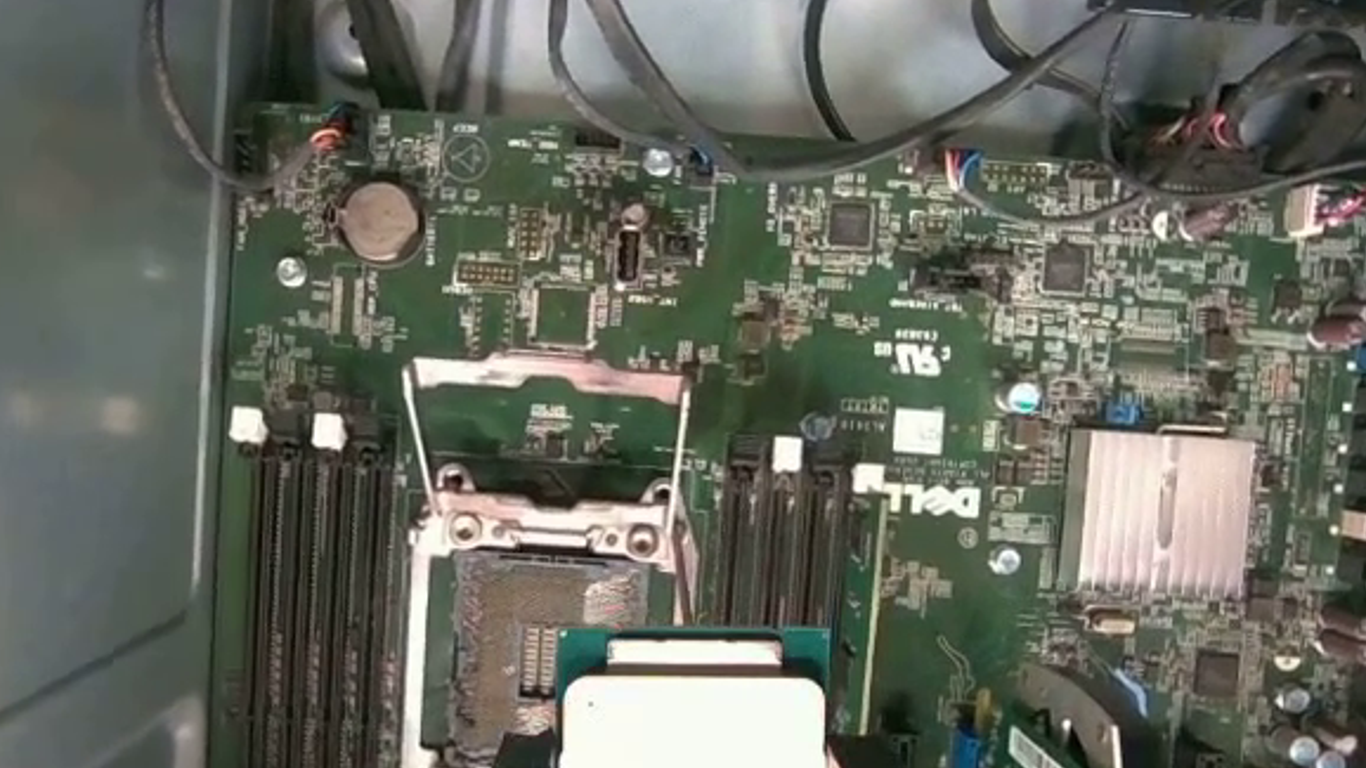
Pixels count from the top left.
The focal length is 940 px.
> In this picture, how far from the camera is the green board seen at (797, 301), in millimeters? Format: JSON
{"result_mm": 252}
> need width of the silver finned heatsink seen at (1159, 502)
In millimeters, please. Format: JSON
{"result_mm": 47}
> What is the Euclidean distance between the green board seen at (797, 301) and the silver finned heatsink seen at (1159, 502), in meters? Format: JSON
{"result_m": 0.108}
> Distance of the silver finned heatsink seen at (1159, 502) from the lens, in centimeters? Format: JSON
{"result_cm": 24.2}
